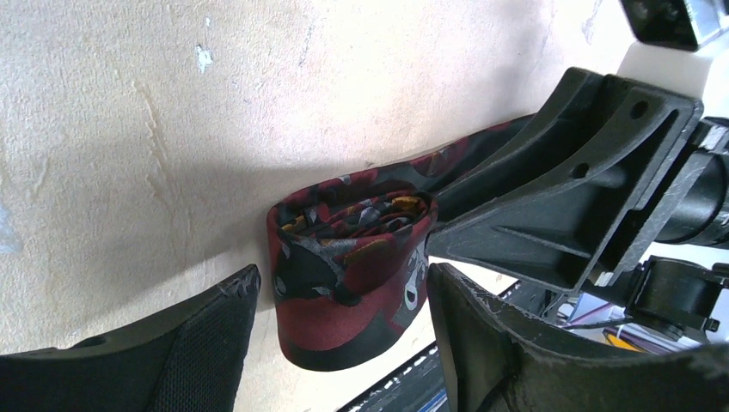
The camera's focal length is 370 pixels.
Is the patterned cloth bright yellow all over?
No, it's dark red and black.

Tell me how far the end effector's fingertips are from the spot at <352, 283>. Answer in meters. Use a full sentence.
Right now, the spot at <352, 283> is 0.007 m from the gripper tips.

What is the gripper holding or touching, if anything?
The gripper seems to be touching a rolled or folded piece of patterned fabric.

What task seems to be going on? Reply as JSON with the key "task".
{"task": "handling a rolled or folded patterned cloth"}

